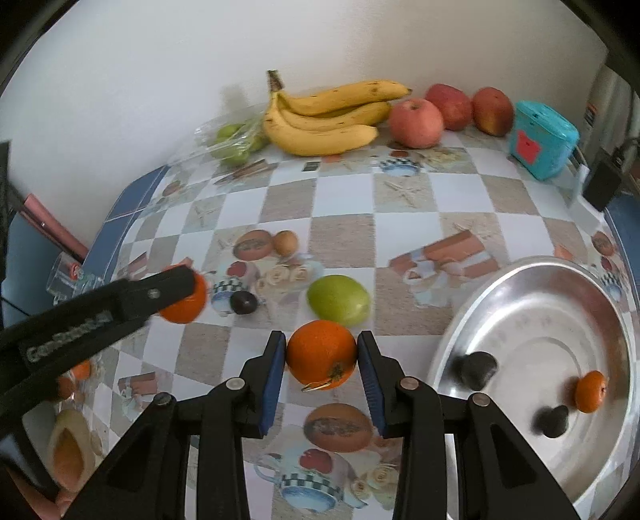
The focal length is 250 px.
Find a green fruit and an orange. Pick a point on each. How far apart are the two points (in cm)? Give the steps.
Green fruit: pixel (334, 297), depth: about 17.5 cm
Orange: pixel (321, 351), depth: about 10.8 cm
Difference across the image: about 2.1 cm
Depth difference = 17.5 - 10.8 = 6.7 cm
Distance = sqrt(difference across the image^2 + depth difference^2) = sqrt(2.1^2 + 6.7^2) = 7.0 cm
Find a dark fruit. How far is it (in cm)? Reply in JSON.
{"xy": [479, 367], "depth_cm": 13.5}
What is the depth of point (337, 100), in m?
0.285
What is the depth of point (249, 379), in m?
0.083
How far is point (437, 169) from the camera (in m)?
0.247
